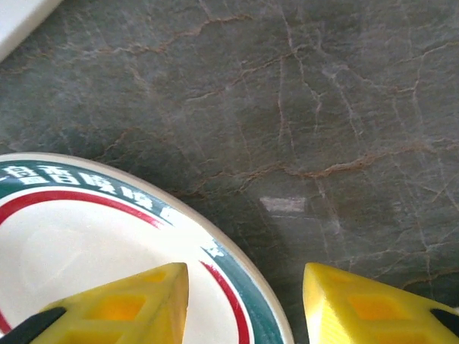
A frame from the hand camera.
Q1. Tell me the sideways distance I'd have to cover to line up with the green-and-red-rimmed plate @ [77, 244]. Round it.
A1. Something like 8 centimetres left.

